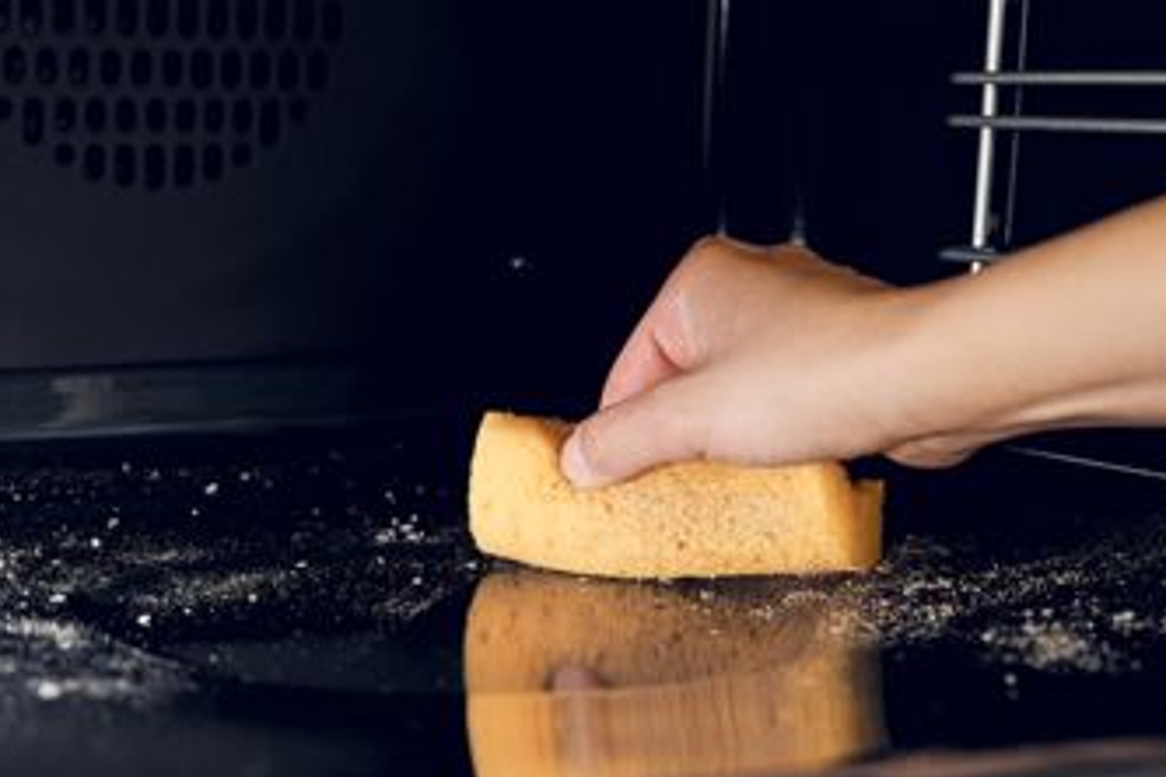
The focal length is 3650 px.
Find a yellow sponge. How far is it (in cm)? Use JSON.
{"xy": [663, 512], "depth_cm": 107.0}
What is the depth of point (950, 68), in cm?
133.8
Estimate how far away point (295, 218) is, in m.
1.222
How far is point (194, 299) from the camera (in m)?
1.214
